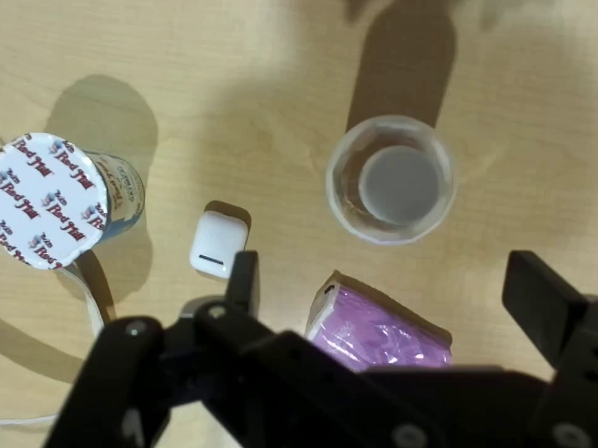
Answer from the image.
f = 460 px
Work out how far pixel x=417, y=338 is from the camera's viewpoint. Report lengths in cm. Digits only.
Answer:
37.5
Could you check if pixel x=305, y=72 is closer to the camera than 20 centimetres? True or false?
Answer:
false
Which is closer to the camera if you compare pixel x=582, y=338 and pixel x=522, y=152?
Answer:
pixel x=582, y=338
